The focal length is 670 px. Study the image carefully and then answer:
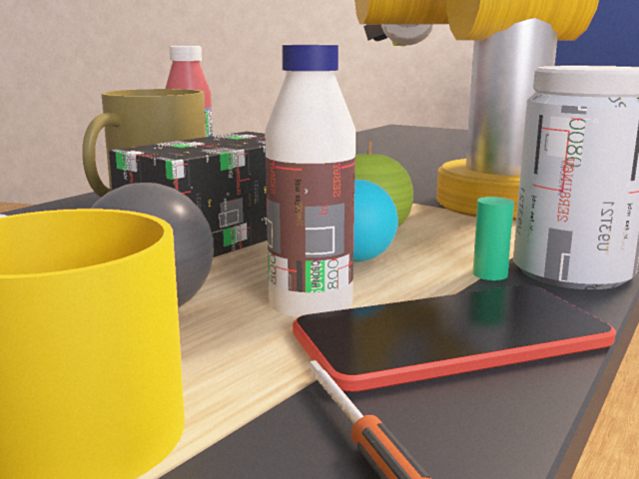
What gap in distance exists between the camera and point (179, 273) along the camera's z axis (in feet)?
1.126

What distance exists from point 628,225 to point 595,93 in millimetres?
83

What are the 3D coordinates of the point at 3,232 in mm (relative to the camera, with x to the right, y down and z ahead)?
(-126, -3, 265)

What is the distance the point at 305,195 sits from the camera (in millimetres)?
351

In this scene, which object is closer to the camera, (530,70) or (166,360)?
(166,360)

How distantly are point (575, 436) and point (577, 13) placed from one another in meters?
0.396

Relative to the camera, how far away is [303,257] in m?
0.361

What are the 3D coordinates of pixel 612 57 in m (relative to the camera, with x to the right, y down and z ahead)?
(0.888, -0.552, 2.023)

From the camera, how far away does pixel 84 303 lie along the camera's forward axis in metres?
0.208

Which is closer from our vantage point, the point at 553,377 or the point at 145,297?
the point at 145,297

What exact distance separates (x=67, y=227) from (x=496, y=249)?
26.2 cm

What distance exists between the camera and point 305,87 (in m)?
0.345

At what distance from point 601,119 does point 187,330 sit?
0.261 m

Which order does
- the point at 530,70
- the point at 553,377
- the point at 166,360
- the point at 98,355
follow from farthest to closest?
the point at 530,70 > the point at 553,377 > the point at 166,360 > the point at 98,355

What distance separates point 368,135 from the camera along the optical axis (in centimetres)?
109.0

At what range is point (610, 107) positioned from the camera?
0.379 m

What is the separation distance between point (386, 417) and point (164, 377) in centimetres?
9.4

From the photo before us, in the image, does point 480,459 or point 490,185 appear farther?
point 490,185

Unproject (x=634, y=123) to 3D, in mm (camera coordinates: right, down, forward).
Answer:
(181, -67, 383)

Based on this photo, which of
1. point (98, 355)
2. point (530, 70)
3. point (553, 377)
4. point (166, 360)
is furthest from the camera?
point (530, 70)

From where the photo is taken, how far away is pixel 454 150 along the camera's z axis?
943 millimetres

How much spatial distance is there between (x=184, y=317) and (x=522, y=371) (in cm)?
18.1

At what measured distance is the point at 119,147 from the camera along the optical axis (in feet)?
1.826
